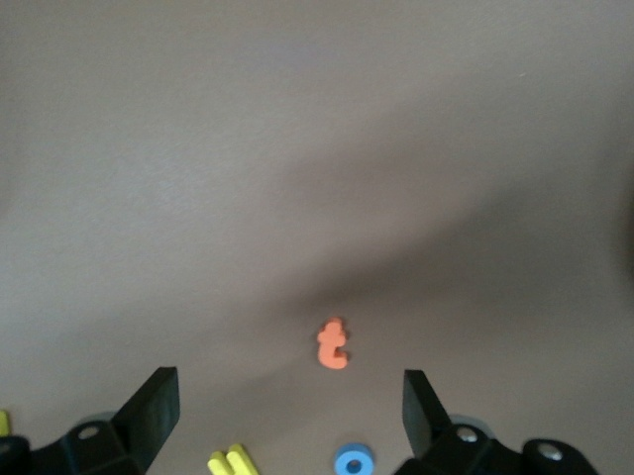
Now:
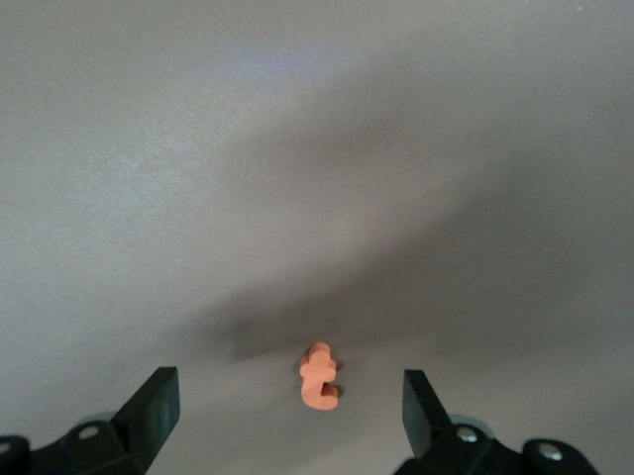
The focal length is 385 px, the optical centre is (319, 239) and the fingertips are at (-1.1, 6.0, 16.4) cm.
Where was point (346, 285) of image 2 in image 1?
[357, 273]
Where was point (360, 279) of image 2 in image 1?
[368, 269]
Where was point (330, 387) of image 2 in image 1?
[341, 352]
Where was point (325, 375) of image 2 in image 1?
[337, 342]
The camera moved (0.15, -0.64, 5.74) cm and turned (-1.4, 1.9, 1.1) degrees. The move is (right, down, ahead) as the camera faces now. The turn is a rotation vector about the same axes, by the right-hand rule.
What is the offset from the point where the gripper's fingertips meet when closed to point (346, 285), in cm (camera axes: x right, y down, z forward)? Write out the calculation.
Match in image 1: (357, 273)
Lens distortion: small
Corrected for the turn = (357, 273) rotated by (1.4, -1.9, -1.1) degrees = (345, 263)
Shift in y = 263 - 285 = -22 px
Pixels from centre = 263 - 239 = 24 px
Depth = (focal length * move down - pixels from centre * move ahead) / shift = (385 * (-0.64) - 24 * 5.74) / (-22) = (-246.4 - 137.76) / (-22) = -384.16 / (-22) = 17.5 cm
Right of the camera = (x - centre x) * depth / focal length = (346 - 319) * 17.5 / 385 = 1.2 cm
Down from the camera = (y - centre y) * depth / focal length = (285 - 239) * 17.5 / 385 = 2.1 cm
From the fingertips = (right, down, depth) - fingertips = (1.2, 2.1, 17.5) - (-1.1, 6.0, 16.4) = (2.3, -3.9, 1.1) cm
Would closing now pinch that exact spot? no
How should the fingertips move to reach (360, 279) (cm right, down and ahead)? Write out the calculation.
Match in image 1: (368, 269)
Lens distortion: small
Corrected for the turn = (368, 269) rotated by (1.4, -1.9, -1.1) degrees = (355, 259)
Shift in y = 259 - 279 = -20 px
Pixels from centre = 259 - 239 = 20 px
Depth = (focal length * move down - pixels from centre * move ahead) / shift = (385 * (-0.64) - 20 * 5.74) / (-20) = (-246.4 - 114.8) / (-20) = -361.2 / (-20) = 18.1 cm
Right of the camera = (x - centre x) * depth / focal length = (360 - 319) * 18.1 / 385 = 1.9 cm
Down from the camera = (y - centre y) * depth / focal length = (279 - 239) * 18.1 / 385 = 1.9 cm
From the fingertips = (right, down, depth) - fingertips = (1.9, 1.9, 18.1) - (-1.1, 6.0, 16.4) = (3.0, -4.1, 1.7) cm
Would closing now pinch that exact spot? no
